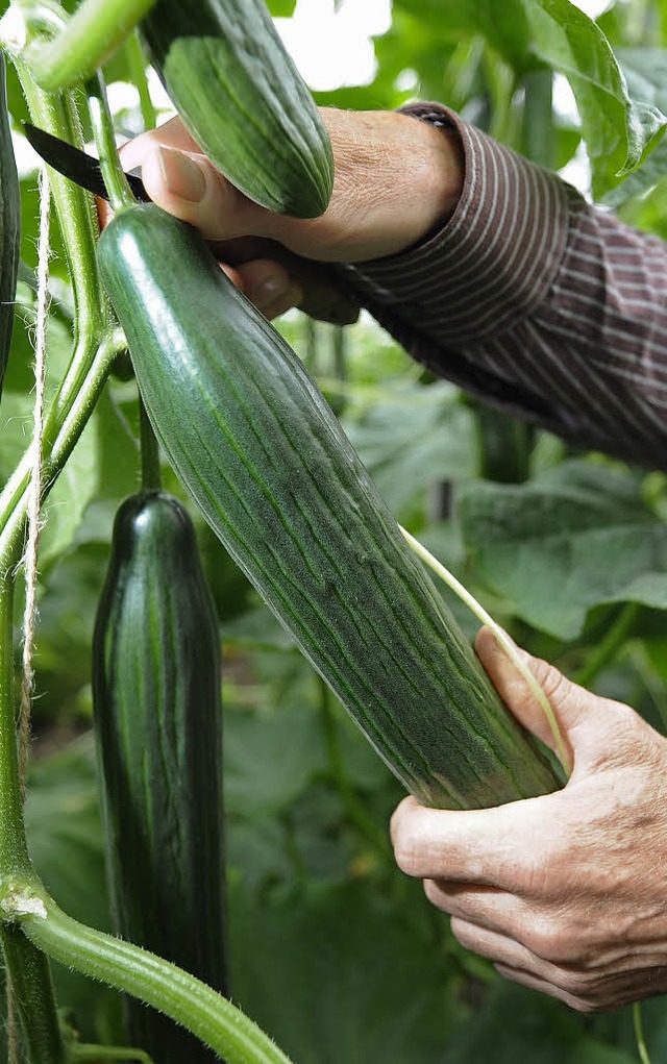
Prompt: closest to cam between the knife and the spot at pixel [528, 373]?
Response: the knife

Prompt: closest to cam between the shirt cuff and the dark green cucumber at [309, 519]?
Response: the dark green cucumber

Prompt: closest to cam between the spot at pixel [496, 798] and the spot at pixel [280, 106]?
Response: the spot at pixel [280, 106]

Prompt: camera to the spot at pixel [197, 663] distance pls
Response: 60.4 centimeters

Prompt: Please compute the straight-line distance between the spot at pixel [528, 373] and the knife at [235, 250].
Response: 21.4 centimeters

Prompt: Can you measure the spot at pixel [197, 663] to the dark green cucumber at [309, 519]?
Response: 10.1 centimeters

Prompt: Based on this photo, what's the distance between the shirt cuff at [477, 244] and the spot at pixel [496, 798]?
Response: 26.8 centimeters

